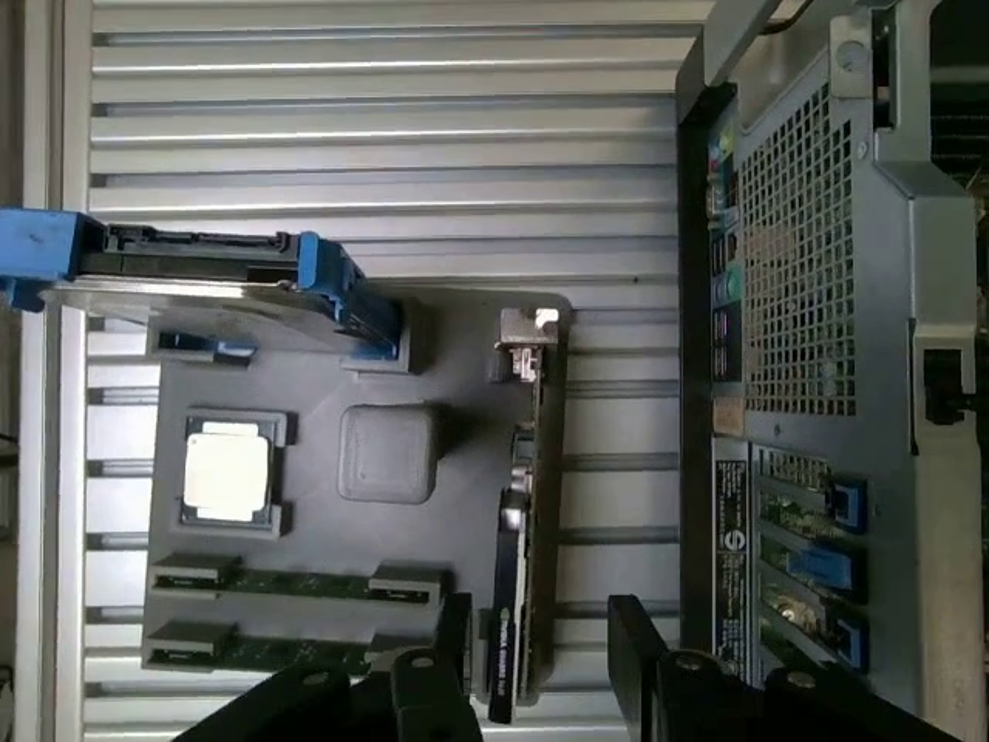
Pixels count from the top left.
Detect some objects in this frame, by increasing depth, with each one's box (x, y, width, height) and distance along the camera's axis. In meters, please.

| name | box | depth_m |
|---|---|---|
| metal computer case | [678, 0, 306, 739] | 0.182 |
| green RAM module | [147, 621, 222, 56] | 0.299 |
| green RAM module | [150, 553, 294, 53] | 0.299 |
| gray plastic tray | [144, 294, 388, 348] | 0.323 |

